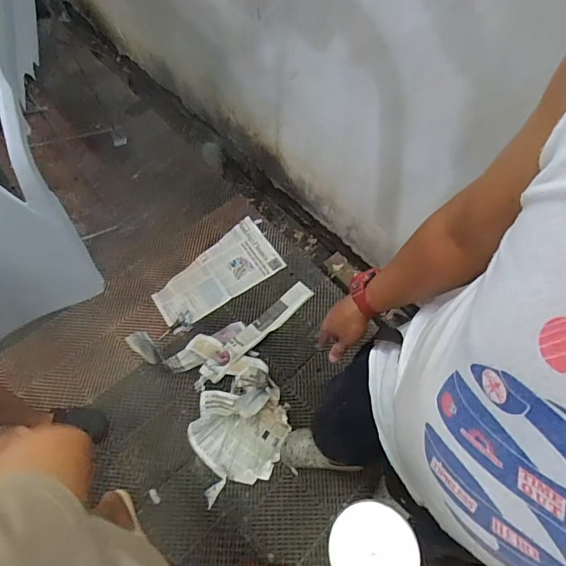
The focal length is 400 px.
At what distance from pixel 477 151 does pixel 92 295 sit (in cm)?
122.5

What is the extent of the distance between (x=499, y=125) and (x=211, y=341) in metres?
1.140

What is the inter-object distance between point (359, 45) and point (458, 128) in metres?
0.333

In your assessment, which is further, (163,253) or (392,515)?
(163,253)

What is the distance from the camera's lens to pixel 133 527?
1259 mm

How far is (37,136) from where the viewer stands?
198.5cm

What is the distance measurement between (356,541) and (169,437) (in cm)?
121.4

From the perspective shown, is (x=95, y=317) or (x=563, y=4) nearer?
(x=563, y=4)

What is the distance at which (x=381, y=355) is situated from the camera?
2.070ft

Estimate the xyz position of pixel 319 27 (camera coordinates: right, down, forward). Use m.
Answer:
(0.098, -0.695, 1.096)

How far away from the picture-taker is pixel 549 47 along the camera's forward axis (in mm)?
829

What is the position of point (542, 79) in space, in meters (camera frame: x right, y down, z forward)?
(0.588, -0.459, 0.912)

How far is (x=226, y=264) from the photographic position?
5.705 ft

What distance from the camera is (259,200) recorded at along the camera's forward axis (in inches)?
90.49

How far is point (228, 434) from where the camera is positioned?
4.516 feet

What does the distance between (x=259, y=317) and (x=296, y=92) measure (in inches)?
33.31

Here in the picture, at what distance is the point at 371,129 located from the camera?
121.8 centimetres

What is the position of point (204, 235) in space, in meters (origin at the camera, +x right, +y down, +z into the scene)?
(-0.365, -0.218, 1.869)

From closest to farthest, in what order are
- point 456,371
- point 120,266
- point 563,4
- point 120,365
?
point 456,371
point 563,4
point 120,365
point 120,266

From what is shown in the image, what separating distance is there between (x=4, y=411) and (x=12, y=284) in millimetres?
375

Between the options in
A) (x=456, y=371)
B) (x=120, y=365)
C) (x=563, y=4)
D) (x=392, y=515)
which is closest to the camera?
(x=456, y=371)

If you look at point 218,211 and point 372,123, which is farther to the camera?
point 218,211

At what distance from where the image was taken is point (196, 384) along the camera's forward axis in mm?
1499
